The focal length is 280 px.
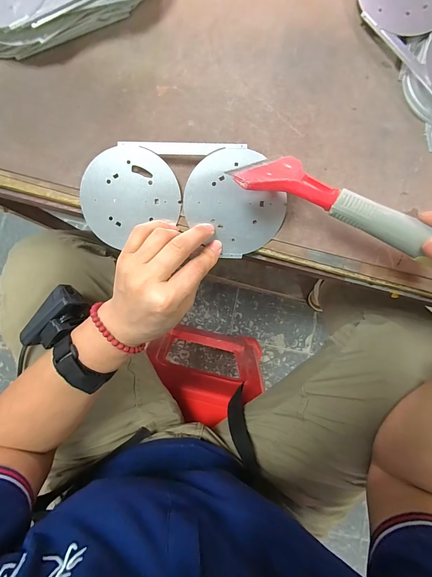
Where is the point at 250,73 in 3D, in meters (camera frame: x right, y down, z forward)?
(0.034, -0.215, 0.276)

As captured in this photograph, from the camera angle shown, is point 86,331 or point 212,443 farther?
point 212,443

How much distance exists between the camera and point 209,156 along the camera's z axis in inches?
10.02

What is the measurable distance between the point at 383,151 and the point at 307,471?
0.39m

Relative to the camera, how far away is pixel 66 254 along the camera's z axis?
1.058ft

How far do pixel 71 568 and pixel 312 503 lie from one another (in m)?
0.30

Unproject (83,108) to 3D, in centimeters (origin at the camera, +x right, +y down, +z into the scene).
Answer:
(-12.7, -17.4, 26.5)

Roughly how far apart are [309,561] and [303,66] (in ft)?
1.40

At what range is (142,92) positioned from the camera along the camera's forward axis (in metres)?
0.27

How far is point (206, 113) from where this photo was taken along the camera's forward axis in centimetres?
27.2

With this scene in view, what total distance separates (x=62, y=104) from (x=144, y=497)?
36.3 cm

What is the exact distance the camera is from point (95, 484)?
0.26 metres

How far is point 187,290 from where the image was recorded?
9.32 inches

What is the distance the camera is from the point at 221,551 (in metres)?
0.22

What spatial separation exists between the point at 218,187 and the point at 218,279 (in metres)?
0.52

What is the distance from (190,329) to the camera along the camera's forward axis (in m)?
1.02

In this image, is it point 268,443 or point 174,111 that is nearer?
point 174,111

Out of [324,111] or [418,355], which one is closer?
[324,111]

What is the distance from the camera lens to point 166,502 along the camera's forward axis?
0.24 metres

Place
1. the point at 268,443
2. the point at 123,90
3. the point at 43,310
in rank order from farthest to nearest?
1. the point at 268,443
2. the point at 43,310
3. the point at 123,90

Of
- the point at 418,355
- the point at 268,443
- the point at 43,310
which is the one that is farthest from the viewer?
the point at 268,443

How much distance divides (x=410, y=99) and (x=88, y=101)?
31.9 cm

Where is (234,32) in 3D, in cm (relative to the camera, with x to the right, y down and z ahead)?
(1.8, -25.6, 27.4)
